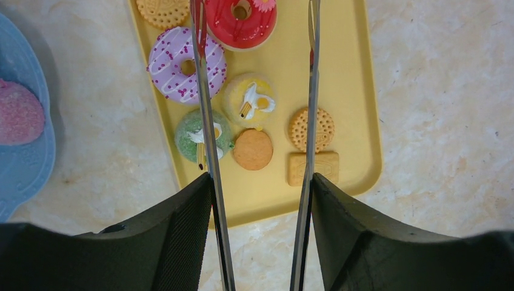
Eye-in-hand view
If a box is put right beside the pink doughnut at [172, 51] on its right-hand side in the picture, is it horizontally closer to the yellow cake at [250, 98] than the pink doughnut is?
Yes

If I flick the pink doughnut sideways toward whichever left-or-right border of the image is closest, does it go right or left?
Left

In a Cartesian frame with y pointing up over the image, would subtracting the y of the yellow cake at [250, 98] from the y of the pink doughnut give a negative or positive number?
Positive

